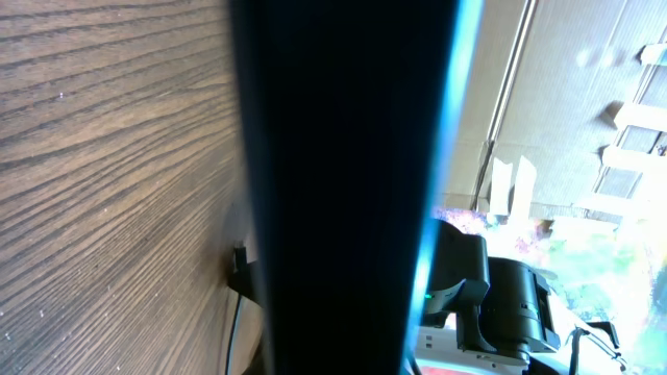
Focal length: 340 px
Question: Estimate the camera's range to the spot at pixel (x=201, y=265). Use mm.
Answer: 272 millimeters

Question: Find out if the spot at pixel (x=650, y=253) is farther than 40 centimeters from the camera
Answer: yes

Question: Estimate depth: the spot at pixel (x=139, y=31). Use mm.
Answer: 170 millimeters

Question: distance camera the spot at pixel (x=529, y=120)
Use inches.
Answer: 33.9 inches

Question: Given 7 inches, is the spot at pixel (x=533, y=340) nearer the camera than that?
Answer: no

